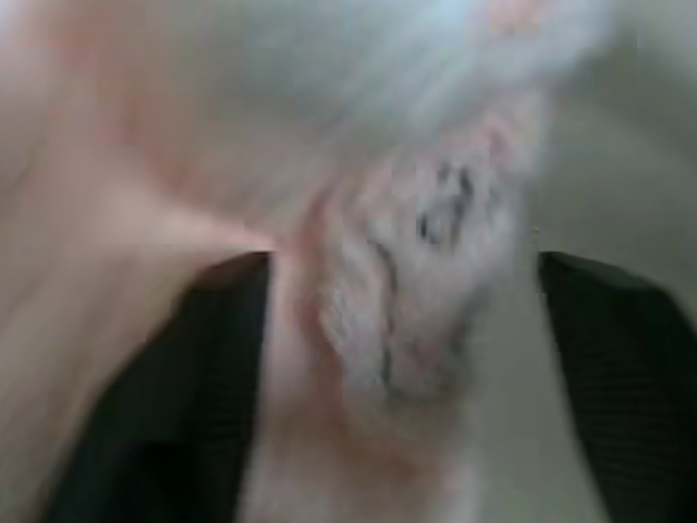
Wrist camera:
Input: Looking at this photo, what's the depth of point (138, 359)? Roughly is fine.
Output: 3 in
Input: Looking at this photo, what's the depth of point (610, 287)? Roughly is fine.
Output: 3 in
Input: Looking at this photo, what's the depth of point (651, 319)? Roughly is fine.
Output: 3 in
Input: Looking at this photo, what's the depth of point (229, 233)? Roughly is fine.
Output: 4 in
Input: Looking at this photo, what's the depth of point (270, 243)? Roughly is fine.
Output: 4 in
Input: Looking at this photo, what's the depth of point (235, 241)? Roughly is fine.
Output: 4 in
